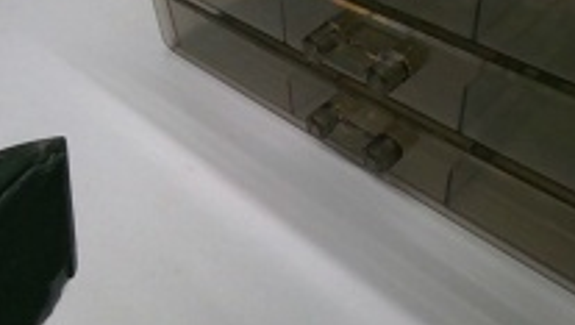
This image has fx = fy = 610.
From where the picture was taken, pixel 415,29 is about 17 centimeters away.
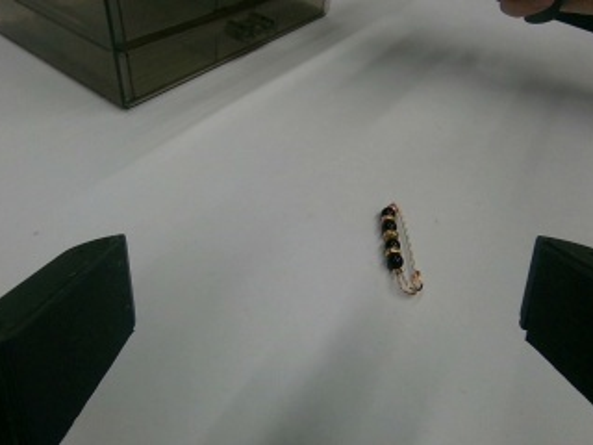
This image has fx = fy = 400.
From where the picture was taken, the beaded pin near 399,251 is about 19 centimeters away.
